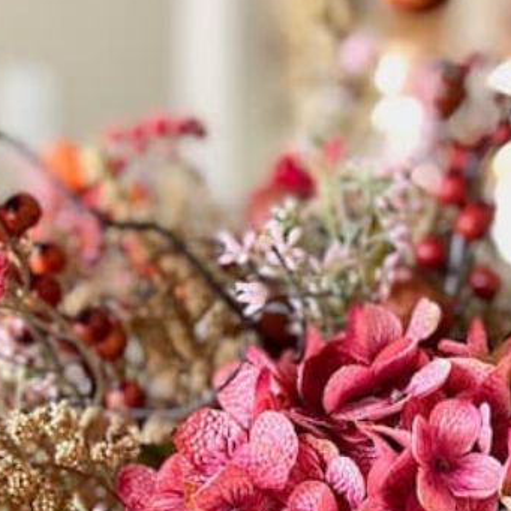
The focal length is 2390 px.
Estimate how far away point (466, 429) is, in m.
0.82
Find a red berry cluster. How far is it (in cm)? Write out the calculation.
Position in the image: (463, 209)
Edges: (460, 280), (463, 68)
Span in the image = sqrt((463 - 460)^2 + (280 - 68)^2) = 212 px
Actual span ≈ 9.0 cm
Depth = focal length * actual span / span in the image = 2390 * 9.0 / 212 = 101.5 cm
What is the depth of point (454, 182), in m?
1.01
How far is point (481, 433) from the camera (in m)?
0.82
